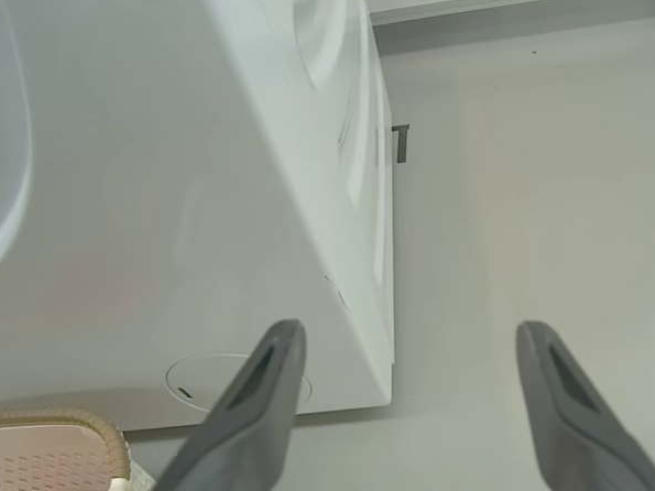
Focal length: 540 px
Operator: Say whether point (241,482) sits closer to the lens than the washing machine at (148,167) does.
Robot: Yes
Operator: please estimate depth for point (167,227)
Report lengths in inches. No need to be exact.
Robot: About 12 inches from the camera.
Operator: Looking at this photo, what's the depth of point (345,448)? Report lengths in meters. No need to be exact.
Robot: 0.46 meters from the camera.
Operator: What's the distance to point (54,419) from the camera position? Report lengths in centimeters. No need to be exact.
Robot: That's 39 centimeters.
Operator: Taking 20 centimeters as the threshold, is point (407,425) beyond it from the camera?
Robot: Yes
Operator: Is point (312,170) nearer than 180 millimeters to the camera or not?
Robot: No
